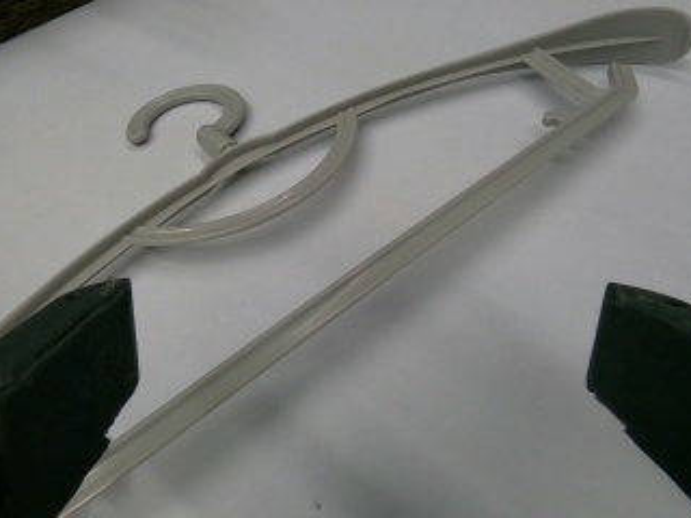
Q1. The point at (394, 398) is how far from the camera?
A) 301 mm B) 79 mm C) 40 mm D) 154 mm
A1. D

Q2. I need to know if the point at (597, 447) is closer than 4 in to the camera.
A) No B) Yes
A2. A

